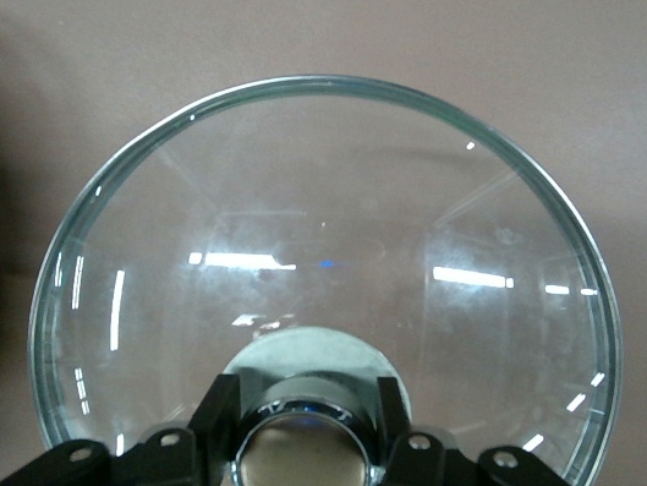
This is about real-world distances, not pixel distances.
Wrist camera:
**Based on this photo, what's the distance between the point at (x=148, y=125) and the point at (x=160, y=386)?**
20.2 cm

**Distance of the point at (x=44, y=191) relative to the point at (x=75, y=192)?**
Close to 2.4 cm.

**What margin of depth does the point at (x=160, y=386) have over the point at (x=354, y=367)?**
My estimate is 9.0 cm.

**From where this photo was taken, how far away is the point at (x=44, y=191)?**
Close to 37.0 cm.

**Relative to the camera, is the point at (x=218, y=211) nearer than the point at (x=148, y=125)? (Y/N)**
Y

